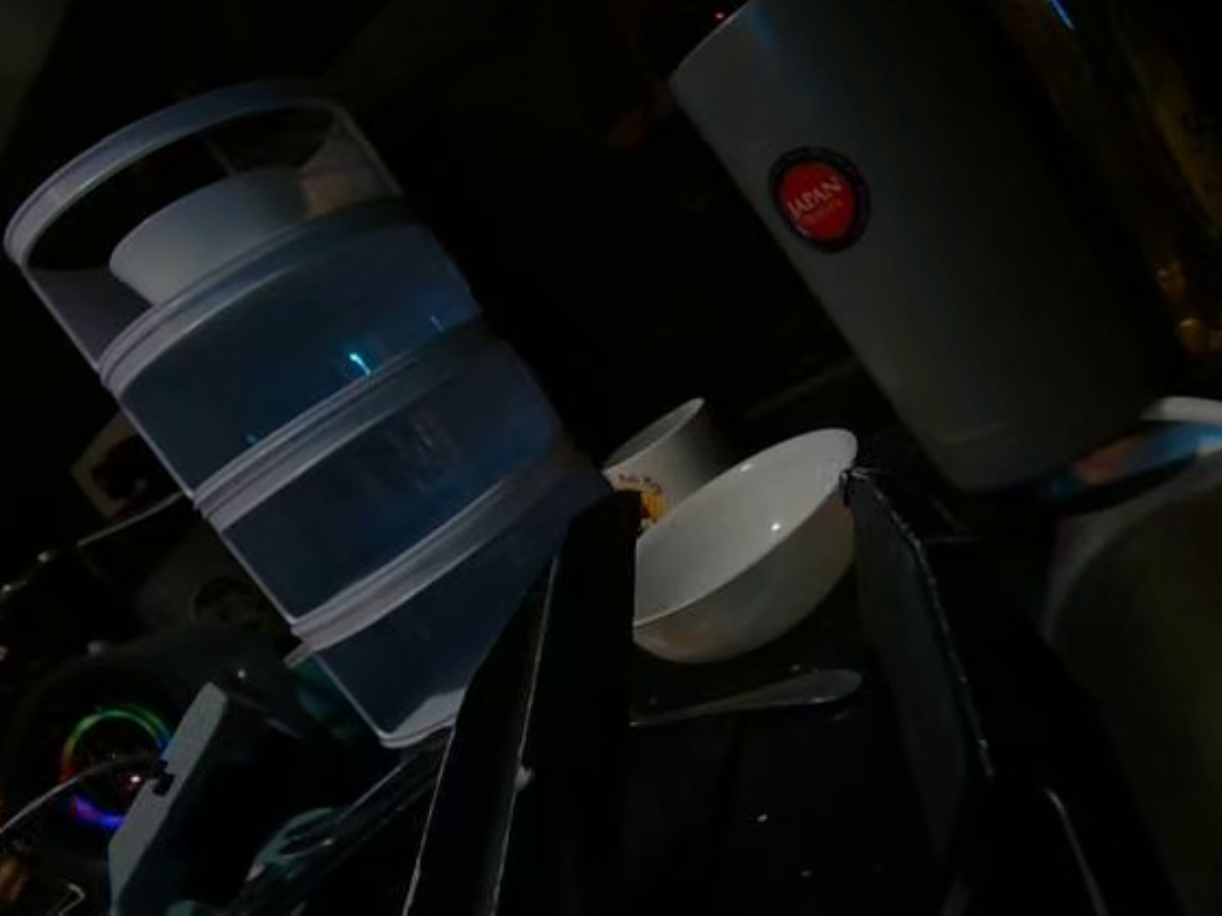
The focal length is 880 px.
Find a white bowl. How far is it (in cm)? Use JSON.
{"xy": [208, 227], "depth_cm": 55.1}
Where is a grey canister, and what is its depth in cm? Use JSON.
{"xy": [855, 102], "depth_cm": 36.8}
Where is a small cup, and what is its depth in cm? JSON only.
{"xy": [679, 452], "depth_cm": 58.5}
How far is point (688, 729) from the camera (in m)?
0.386
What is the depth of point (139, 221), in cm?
56.0
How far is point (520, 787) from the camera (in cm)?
6.8
